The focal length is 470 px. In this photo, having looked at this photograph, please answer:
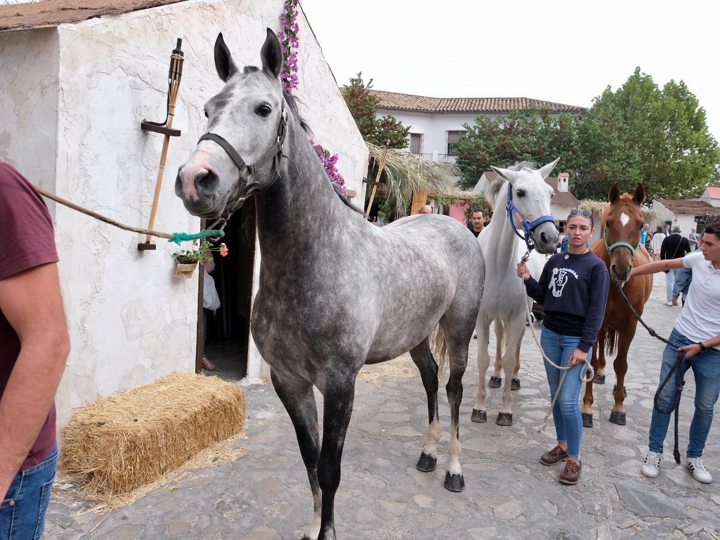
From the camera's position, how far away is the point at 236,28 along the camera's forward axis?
4.66m

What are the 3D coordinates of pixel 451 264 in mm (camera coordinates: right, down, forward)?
(683, -43, 3519)

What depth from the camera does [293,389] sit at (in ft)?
8.45

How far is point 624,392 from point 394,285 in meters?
4.07

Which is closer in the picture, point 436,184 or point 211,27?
point 211,27

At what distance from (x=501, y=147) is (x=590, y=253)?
28758mm

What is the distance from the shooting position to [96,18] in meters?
3.29

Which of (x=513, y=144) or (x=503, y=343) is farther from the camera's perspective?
(x=513, y=144)

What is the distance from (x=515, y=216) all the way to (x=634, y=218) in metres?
1.12

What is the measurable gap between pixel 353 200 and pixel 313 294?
16.7 ft

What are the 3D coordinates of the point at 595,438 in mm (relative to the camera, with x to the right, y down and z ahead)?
(2150, 1543, 4318)

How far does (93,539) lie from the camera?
2670mm

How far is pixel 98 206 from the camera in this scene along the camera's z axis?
135 inches

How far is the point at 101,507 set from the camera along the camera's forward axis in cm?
298

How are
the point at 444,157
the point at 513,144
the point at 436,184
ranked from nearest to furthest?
1. the point at 436,184
2. the point at 513,144
3. the point at 444,157

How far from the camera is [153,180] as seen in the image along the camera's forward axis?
12.7 feet

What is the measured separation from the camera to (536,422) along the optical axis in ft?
15.3

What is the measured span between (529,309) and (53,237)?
12.9 feet

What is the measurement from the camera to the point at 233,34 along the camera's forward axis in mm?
4626

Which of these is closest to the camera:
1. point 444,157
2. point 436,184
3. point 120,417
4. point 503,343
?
point 120,417

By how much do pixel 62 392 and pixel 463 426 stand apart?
336 centimetres

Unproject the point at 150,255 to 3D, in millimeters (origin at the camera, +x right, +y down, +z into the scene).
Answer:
(-1753, -124, 3939)
